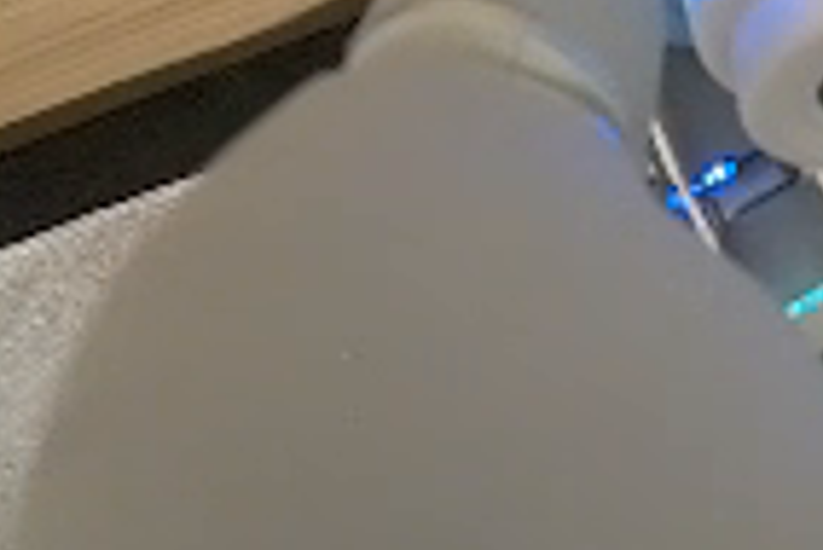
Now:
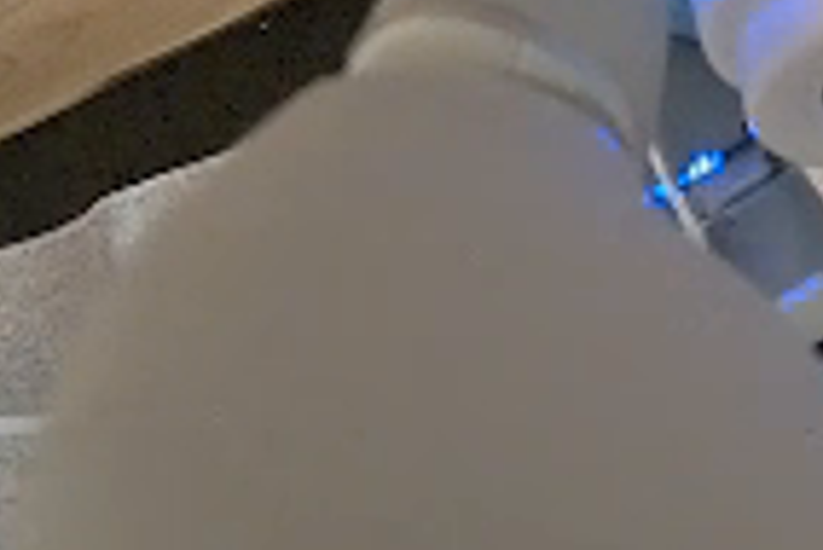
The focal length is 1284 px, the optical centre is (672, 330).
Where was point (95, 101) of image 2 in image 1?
out of view
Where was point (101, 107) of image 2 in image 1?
out of view
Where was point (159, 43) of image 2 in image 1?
out of view
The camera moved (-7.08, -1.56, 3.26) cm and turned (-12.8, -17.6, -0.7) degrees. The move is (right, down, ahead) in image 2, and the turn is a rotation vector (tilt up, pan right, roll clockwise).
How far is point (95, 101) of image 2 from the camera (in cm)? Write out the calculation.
In image 1: out of view, so can't triangulate
Depth ≈ 74.7 cm
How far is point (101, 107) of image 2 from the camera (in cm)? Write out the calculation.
In image 1: out of view, so can't triangulate
Depth ≈ 74.4 cm
